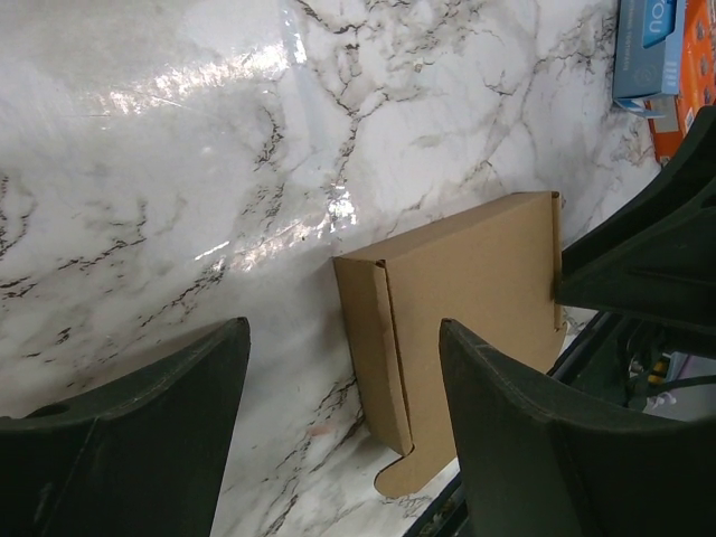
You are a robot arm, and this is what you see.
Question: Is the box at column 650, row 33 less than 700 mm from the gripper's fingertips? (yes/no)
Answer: Yes

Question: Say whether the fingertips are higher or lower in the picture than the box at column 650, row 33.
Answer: Lower

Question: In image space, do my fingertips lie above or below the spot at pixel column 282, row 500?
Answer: Above

